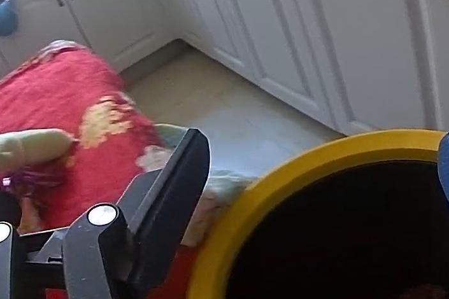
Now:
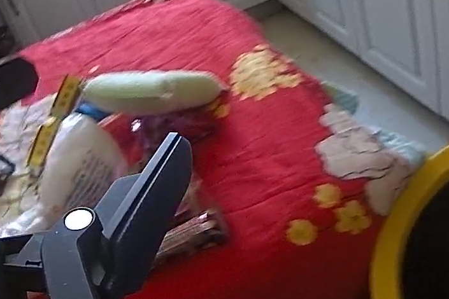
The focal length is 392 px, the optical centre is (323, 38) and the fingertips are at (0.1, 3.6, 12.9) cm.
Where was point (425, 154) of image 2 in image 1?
[242, 184]
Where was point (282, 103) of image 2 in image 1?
[110, 149]
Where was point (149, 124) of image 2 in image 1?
[13, 179]
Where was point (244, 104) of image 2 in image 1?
[86, 153]
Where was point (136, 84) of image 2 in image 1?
out of view
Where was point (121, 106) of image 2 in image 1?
out of view
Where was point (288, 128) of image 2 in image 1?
[110, 172]
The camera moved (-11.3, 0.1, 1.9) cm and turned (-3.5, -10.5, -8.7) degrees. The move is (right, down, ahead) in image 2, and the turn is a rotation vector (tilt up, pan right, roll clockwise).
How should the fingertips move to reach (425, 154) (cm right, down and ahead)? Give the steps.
Match in image 1: (242, 184)
Lens distortion: too large to triangulate
Depth ≈ 31.5 cm
Right of the camera ≈ 8.7 cm
Down from the camera ≈ 9.8 cm
From the fingertips = (right, down, depth) - fingertips = (8.7, 9.8, 31.5) - (0.1, 3.6, 12.9) = (8.6, 6.2, 18.6) cm
Between the fingers? no
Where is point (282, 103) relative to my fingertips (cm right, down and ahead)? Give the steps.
Match in image 1: (110, 149)
Lens distortion: too large to triangulate
Depth ≈ 33.1 cm
Right of the camera = (x - centre x) * depth / focal length = (282 - 323) * 33.1 / 392 = -3.5 cm
Down from the camera = (y - centre y) * depth / focal length = (103 - 38) * 33.1 / 392 = 5.5 cm
From the fingertips = (right, down, depth) - fingertips = (-3.5, 5.5, 33.1) - (0.1, 3.6, 12.9) = (-3.6, 1.9, 20.2) cm
Between the fingers? no
